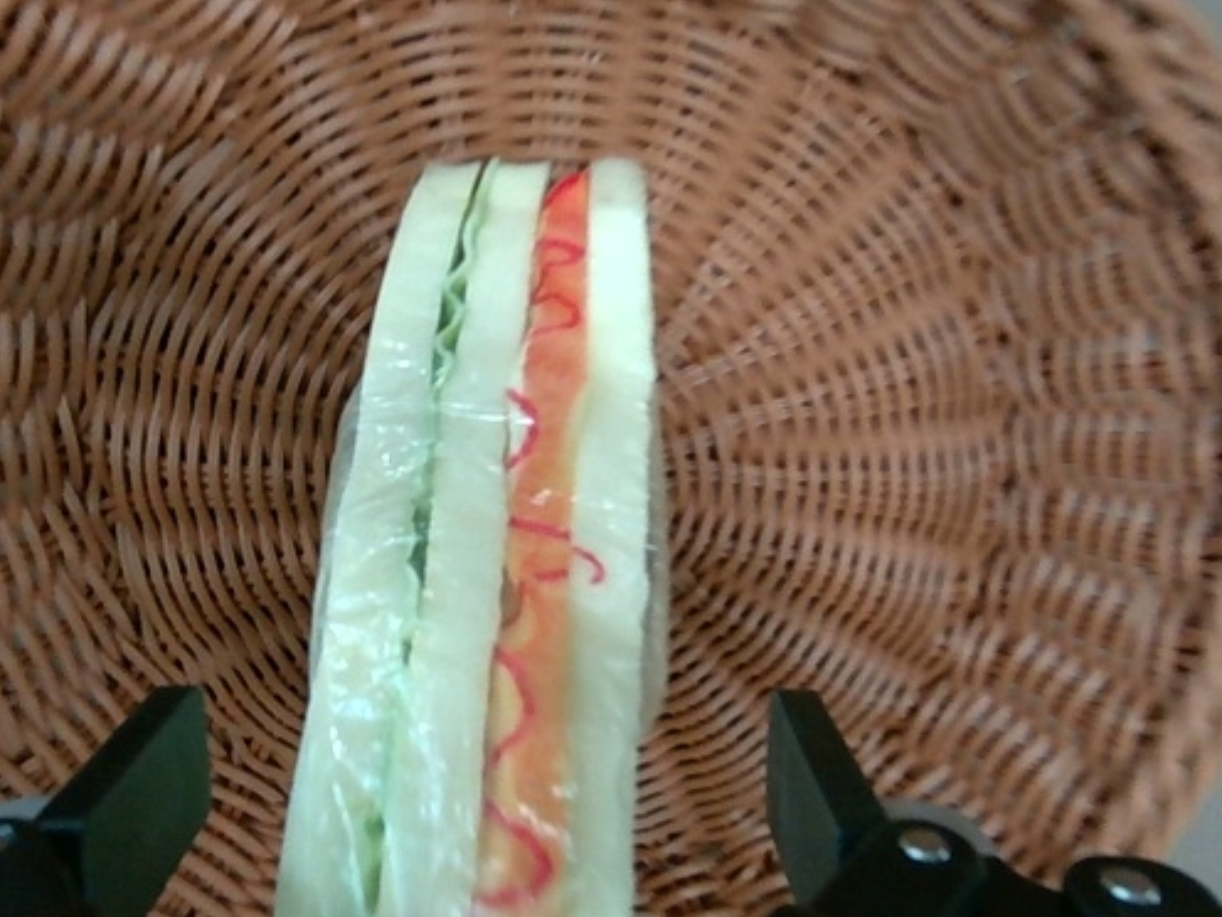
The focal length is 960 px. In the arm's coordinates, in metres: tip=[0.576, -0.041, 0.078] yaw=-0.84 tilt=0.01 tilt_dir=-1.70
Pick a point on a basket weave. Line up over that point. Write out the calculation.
Basket weave: pixel (952, 358)
Spot straight below the gripper: (495, 703)
Error right in the image ~ 0.103 m
Error up in the image ~ 0.049 m
Image right, in the arm's axes = (cos(yaw), sin(yaw)) = (cos(-0.84), sin(-0.84)) = (0.667, -0.745)
Image up, in the arm's axes = (-sin(yaw), cos(yaw)) = (0.745, 0.667)
Move = error right * image right + error up * image up = 0.103 * (0.667, -0.745) + 0.049 * (0.745, 0.667) = (0.105, -0.044) m
Target = tip + move = (0.576, -0.041) + (0.105, -0.044) = (0.681, -0.085) m
Distance to move = sqrt(0.105**2 + (-0.044)**2) = 0.114 m
Lined up before moving (within 0.02 m)? 0.114 >= 0.02, so no
